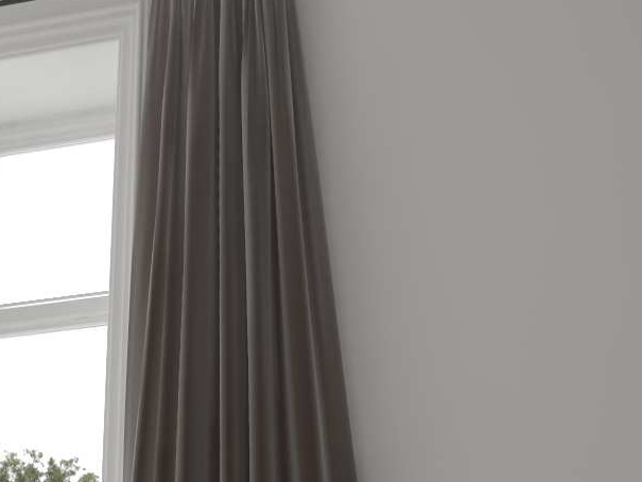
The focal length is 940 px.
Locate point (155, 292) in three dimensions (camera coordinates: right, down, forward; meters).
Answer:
(-0.36, 0.11, 2.03)

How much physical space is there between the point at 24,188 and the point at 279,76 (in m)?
1.01

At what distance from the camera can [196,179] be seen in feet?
7.02

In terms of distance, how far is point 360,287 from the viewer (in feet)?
6.90

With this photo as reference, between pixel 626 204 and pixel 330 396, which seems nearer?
pixel 330 396

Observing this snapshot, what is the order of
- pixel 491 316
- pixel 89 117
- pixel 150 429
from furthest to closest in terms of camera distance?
pixel 89 117, pixel 491 316, pixel 150 429

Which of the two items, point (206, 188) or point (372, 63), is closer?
point (206, 188)

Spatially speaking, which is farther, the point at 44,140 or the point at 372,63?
the point at 44,140

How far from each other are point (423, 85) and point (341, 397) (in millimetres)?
816

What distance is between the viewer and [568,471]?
1848mm

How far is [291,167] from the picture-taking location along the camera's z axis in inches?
84.1

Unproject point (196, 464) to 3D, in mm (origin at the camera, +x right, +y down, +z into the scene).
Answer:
(-246, 442, 1841)

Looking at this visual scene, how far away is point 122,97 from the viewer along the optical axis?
2.49 meters

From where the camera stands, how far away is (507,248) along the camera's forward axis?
2081mm

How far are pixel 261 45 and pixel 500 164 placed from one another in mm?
646

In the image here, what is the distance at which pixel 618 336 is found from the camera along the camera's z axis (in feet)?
6.40

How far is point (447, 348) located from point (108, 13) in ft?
4.40

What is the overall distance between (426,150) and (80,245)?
1085 millimetres

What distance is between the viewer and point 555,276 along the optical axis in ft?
6.67

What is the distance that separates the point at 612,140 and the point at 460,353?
61cm

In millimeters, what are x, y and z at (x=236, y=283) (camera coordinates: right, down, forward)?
(-183, 93, 2021)

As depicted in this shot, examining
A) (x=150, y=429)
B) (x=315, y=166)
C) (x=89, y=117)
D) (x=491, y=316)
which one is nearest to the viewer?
(x=150, y=429)

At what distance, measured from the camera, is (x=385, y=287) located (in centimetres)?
209
